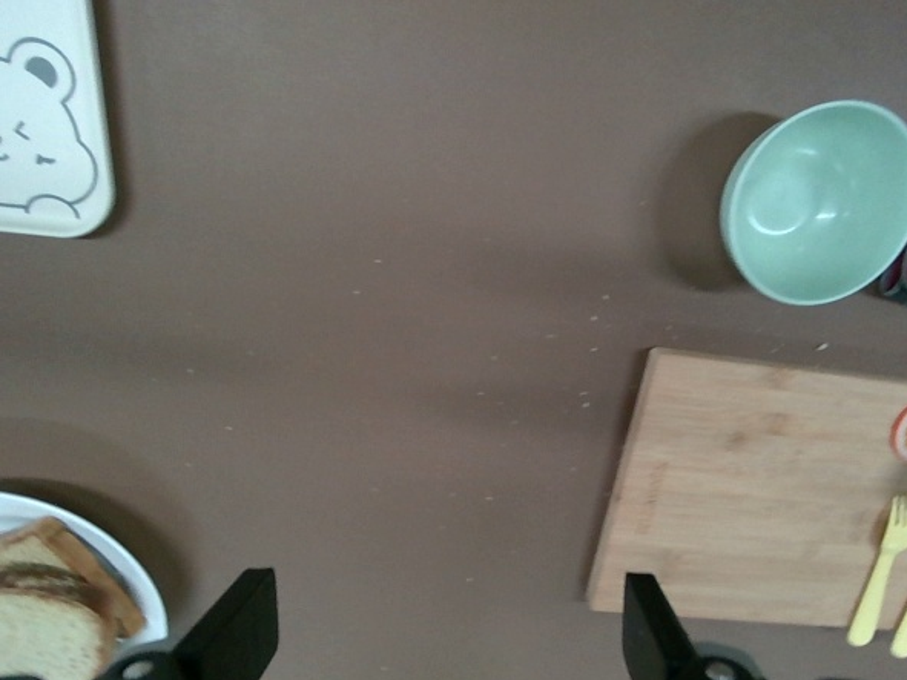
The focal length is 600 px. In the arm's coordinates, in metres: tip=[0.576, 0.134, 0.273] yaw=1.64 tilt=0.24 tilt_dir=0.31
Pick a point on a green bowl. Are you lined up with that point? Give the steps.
Green bowl: pixel (823, 195)
Going straight down, the gripper lands at: (452, 323)
Offset right in the image ≈ 0.247 m
Offset up in the image ≈ 0.087 m
Image right, in the arm's axes = (cos(yaw), sin(yaw)) = (cos(1.64), sin(1.64)) = (-0.069, 0.998)
Image up, in the arm's axes = (-sin(yaw), cos(yaw)) = (-0.998, -0.069)
Move = offset right * image right + offset up * image up = 0.247 * (-0.069, 0.998) + 0.087 * (-0.998, -0.069) = (-0.104, 0.241) m
New position = tip + move = (0.576, 0.134) + (-0.104, 0.241) = (0.472, 0.375) m
Length of the move = sqrt((-0.104)^2 + 0.241^2) = 0.262 m
Lined up (within 0.02 m)? 0.262 >= 0.02, so no
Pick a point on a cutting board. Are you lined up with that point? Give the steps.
Cutting board: pixel (758, 475)
Going straight down, the gripper lands at: (452, 323)
Offset right in the image ≈ 0.238 m
Offset up in the image ≈ -0.126 m
Image right, in the arm's axes = (cos(yaw), sin(yaw)) = (cos(1.64), sin(1.64)) = (-0.069, 0.998)
Image up, in the arm's axes = (-sin(yaw), cos(yaw)) = (-0.998, -0.069)
Move = offset right * image right + offset up * image up = 0.238 * (-0.069, 0.998) + (-0.126) * (-0.998, -0.069) = (0.109, 0.246) m
New position = tip + move = (0.576, 0.134) + (0.109, 0.246) = (0.685, 0.380) m
Length of the move = sqrt(0.109^2 + 0.246^2) = 0.269 m
Lined up (within 0.02 m)? 0.269 >= 0.02, so no
